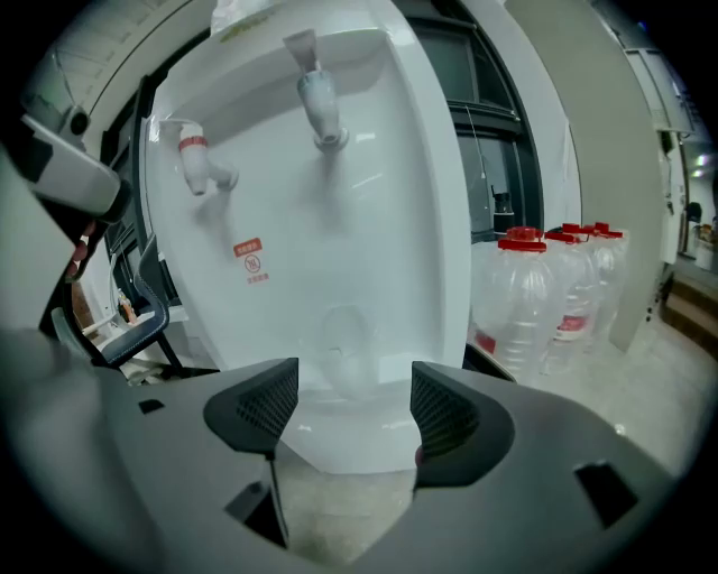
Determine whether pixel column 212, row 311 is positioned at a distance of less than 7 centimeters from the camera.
No.
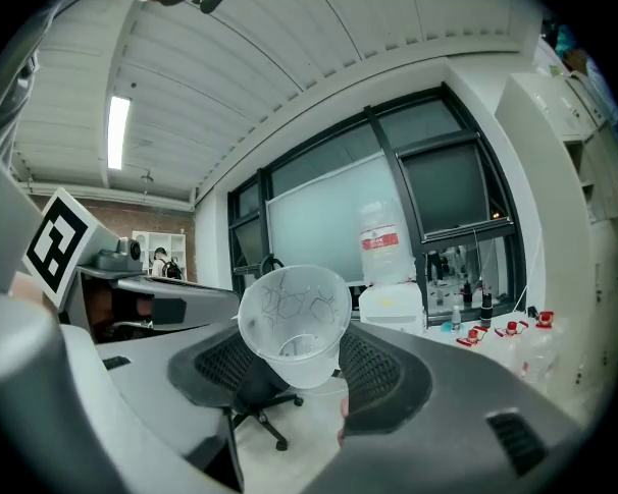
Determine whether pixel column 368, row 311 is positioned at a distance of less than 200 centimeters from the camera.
Yes.
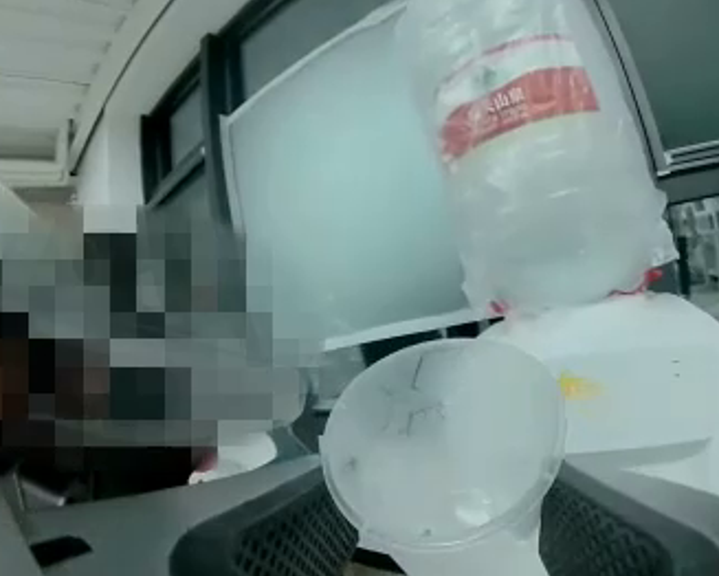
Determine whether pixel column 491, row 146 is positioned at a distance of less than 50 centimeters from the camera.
Yes.
